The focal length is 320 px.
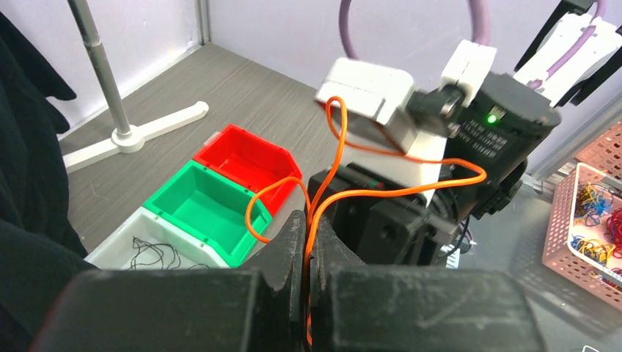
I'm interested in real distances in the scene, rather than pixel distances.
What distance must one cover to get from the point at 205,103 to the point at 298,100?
0.24m

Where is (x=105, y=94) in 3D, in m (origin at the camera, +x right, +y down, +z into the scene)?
(-0.355, -0.145, 0.543)

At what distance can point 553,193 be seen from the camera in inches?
31.36

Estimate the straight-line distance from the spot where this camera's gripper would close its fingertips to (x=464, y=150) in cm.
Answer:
11.2

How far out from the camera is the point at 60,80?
54.0 cm

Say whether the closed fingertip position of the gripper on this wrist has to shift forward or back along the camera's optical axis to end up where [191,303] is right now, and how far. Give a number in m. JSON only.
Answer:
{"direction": "back", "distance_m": 0.117}

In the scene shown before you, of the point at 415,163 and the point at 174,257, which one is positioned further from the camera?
the point at 174,257

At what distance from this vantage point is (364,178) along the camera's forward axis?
0.17 metres

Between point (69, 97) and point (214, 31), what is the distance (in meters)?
0.50

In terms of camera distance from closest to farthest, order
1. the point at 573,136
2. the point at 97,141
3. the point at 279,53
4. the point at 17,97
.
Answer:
the point at 17,97 → the point at 97,141 → the point at 573,136 → the point at 279,53

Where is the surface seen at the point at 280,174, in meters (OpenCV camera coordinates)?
(-0.064, -0.007, 0.679)

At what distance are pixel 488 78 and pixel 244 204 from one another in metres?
0.47

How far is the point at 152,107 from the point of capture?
75.3 cm

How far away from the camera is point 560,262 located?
63.4 centimetres

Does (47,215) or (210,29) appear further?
(210,29)

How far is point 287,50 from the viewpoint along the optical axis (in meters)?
0.88

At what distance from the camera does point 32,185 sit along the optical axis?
483mm

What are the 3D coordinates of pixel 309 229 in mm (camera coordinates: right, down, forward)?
(-1, 19, 118)

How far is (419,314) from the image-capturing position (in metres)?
0.03

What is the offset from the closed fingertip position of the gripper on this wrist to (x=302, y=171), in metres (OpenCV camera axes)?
(-0.016, -0.031, 0.560)

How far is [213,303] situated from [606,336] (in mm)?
842

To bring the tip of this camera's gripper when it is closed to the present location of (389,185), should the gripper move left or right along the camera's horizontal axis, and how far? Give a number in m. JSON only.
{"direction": "right", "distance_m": 0.045}

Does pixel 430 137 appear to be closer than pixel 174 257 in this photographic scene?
Yes

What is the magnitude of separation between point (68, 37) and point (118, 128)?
0.19 m

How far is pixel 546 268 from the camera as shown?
0.66 metres

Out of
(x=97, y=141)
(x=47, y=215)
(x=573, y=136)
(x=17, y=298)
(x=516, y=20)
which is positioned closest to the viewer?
(x=17, y=298)

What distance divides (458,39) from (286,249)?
0.75 m
